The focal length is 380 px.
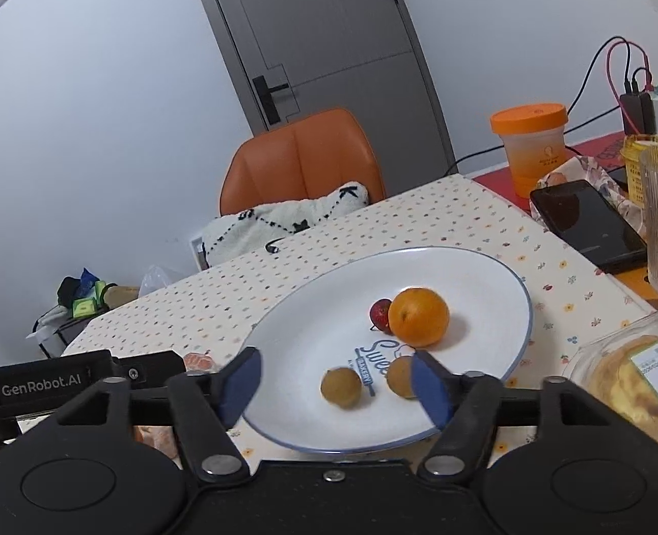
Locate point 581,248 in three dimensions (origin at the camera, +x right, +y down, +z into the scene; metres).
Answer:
(0.213, -0.016, 0.270)

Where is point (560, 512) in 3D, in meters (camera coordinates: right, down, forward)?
(0.034, 0.036, 0.039)

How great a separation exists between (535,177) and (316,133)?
2.270 feet

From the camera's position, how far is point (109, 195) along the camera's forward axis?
169.1 cm

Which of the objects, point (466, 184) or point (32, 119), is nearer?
point (466, 184)

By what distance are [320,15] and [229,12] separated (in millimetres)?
422

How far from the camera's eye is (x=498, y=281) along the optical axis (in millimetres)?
248

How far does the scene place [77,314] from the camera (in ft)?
5.441

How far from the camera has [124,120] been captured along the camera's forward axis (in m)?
1.562

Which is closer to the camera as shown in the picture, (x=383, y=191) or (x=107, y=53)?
(x=383, y=191)

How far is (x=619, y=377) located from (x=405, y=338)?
139 millimetres

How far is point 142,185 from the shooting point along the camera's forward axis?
170.0 cm

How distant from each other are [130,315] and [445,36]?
149.2 cm

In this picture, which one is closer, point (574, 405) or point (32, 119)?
point (574, 405)

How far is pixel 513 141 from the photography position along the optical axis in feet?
1.317

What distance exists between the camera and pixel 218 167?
1.722 meters

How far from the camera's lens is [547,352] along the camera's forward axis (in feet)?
0.699
